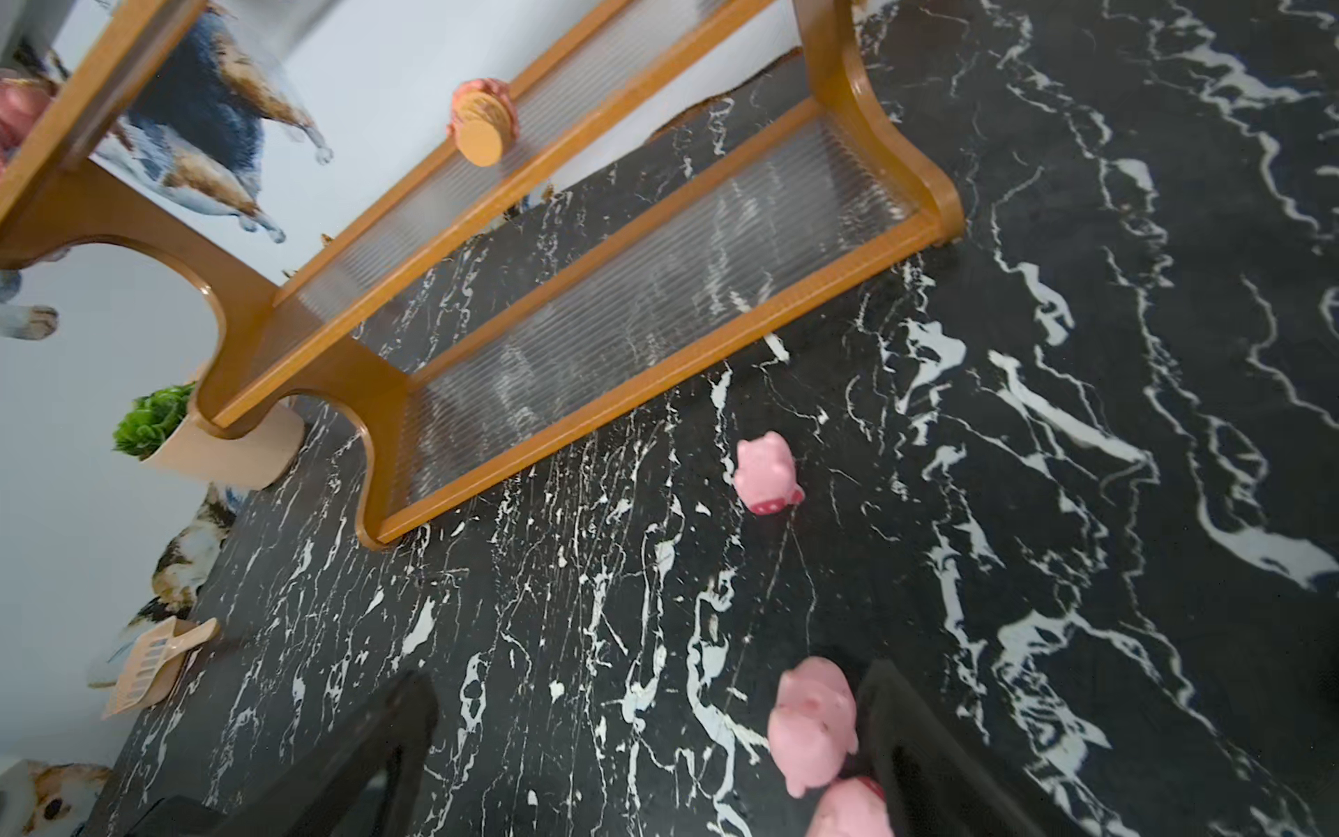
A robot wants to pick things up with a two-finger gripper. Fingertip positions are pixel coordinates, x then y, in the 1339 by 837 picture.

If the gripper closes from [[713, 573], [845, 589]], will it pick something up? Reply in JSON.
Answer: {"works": false, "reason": "misses"}

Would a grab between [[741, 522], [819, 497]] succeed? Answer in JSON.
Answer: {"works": true}

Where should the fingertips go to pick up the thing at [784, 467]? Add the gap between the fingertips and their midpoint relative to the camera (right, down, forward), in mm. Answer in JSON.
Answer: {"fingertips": [[728, 495], [819, 474]], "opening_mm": 53, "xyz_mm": [69, 32, 266]}

